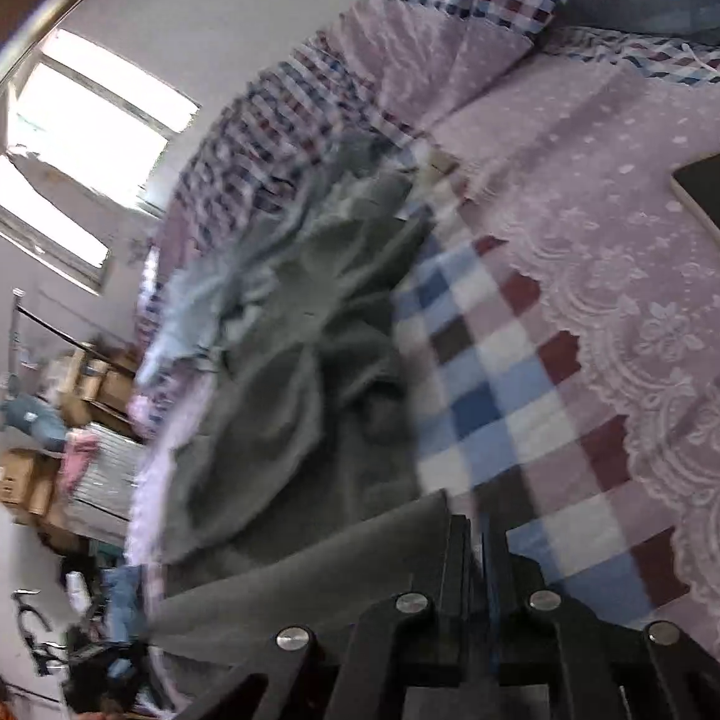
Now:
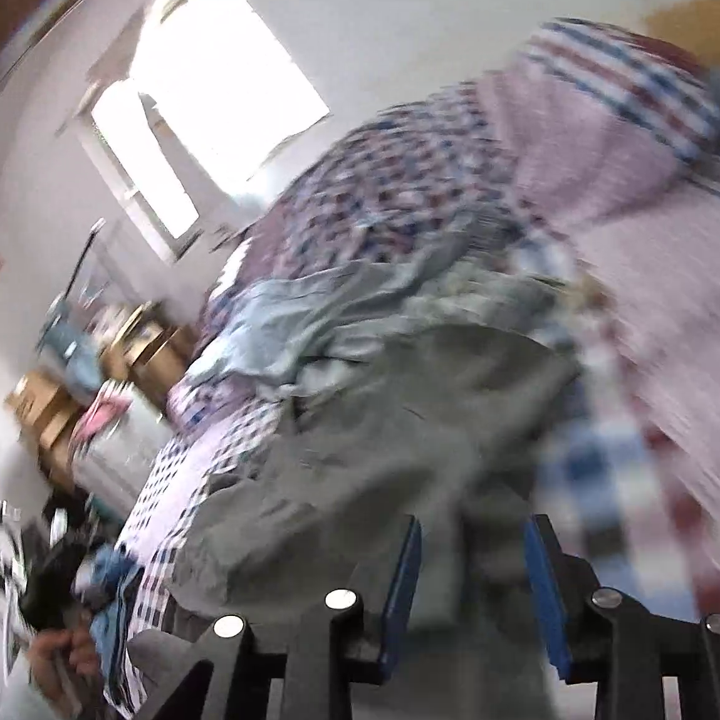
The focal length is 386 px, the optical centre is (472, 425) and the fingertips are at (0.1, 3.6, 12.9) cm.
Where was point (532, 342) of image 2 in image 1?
[393, 219]
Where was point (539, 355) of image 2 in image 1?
[398, 227]
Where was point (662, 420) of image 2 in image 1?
[496, 230]
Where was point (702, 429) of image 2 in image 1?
[530, 223]
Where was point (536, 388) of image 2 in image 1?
[395, 251]
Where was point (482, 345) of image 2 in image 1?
[351, 237]
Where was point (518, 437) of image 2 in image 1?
[379, 290]
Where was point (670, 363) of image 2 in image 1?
[504, 188]
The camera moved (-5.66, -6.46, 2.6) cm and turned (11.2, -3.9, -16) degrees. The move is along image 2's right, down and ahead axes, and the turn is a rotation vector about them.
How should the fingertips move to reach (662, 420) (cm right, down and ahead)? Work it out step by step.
Same point in image 1: (496, 230)
Lens distortion: too large to triangulate
Estimated depth: about 20.9 cm
Right of the camera: about 11.2 cm
Down from the camera: about -0.3 cm
Offset = (right, down, depth) - fingertips = (11.2, -0.3, 20.9) - (0.1, 3.6, 12.9) = (11.1, -3.9, 8.0) cm
Between the fingers? no
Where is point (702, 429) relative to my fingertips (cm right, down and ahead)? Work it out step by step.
Same point in image 1: (530, 223)
Lens distortion: too large to triangulate
Estimated depth: about 18.9 cm
Right of the camera: about 12.9 cm
Down from the camera: about 0.2 cm
Offset = (right, down, depth) - fingertips = (12.9, 0.2, 18.9) - (0.1, 3.6, 12.9) = (12.8, -3.4, 6.0) cm
Between the fingers? no
